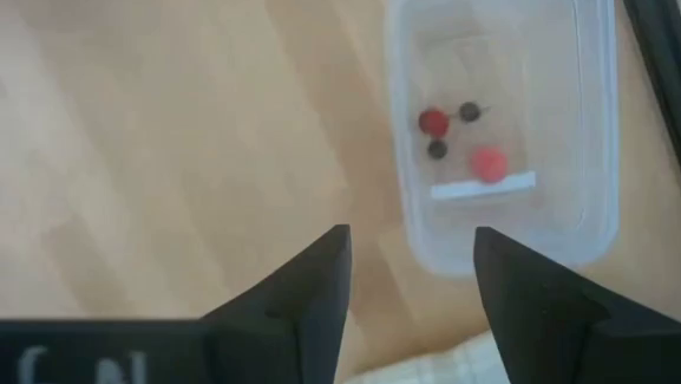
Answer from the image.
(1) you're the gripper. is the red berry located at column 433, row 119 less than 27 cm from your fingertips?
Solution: yes
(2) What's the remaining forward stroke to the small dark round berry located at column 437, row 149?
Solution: 197 mm
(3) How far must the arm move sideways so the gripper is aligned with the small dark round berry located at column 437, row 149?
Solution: 37 mm right
